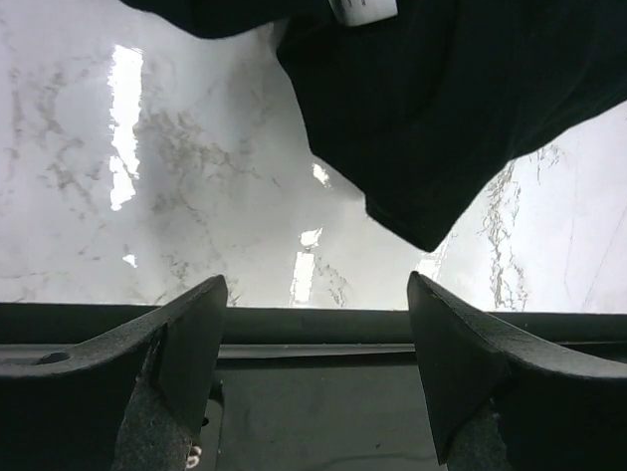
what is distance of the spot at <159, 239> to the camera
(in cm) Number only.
17
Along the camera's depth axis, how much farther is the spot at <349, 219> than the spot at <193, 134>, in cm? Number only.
3
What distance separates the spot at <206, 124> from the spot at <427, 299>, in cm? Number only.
11
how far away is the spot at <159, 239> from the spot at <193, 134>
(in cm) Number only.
5
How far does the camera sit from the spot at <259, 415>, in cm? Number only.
22
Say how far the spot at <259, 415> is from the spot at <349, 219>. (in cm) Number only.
12
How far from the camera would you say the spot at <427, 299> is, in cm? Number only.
12
